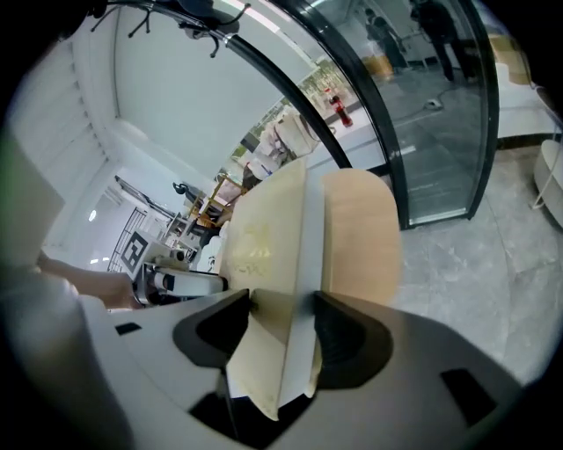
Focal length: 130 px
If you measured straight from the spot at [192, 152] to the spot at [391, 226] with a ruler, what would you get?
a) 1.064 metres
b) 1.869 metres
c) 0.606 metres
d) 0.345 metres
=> b)
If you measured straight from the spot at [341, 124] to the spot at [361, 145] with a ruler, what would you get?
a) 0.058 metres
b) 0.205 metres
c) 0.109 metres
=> b)
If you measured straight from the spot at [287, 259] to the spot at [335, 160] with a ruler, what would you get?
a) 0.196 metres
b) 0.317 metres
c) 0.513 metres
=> c)
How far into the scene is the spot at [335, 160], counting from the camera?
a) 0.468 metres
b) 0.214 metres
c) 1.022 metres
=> a)
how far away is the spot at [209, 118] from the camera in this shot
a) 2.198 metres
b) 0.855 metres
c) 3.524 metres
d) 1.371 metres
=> b)
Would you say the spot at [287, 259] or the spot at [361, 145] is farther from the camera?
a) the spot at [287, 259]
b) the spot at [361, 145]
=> b)
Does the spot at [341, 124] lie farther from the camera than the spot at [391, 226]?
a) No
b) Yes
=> b)
